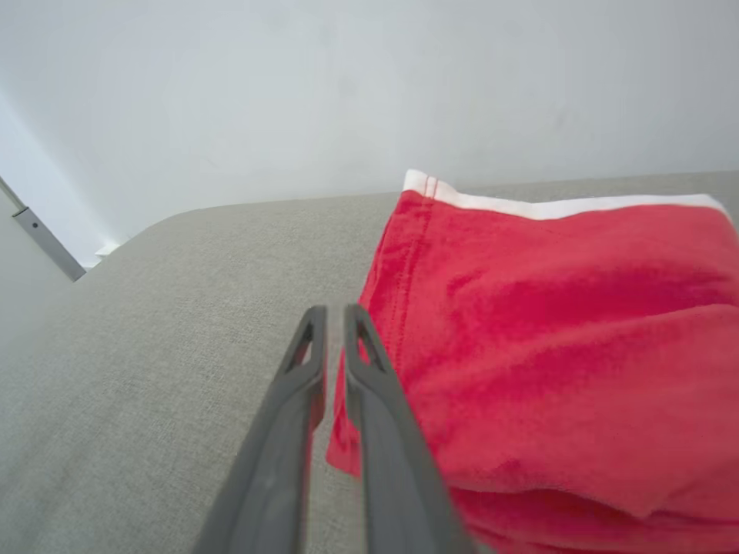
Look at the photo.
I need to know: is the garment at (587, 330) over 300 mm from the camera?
No
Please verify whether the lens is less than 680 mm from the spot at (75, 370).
Yes
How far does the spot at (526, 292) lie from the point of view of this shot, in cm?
15.6 cm
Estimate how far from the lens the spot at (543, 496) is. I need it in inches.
4.3 in
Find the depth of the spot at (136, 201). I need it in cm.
85.4 cm
